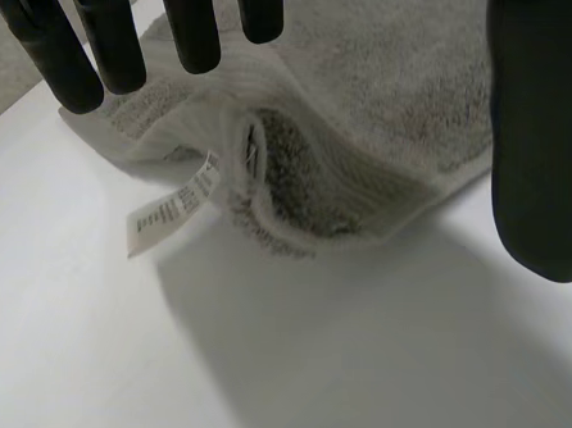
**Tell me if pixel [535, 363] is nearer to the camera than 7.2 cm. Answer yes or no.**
no

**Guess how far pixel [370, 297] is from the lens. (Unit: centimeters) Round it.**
The depth is 16 cm.

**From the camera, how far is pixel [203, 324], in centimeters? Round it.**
Pixel [203, 324] sits about 19 cm away.

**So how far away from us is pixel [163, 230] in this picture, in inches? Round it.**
It's 9 in away.

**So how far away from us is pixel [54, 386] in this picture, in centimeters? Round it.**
Somewhere near 21 cm.

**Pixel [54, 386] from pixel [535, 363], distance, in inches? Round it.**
Somewhere around 7 in.

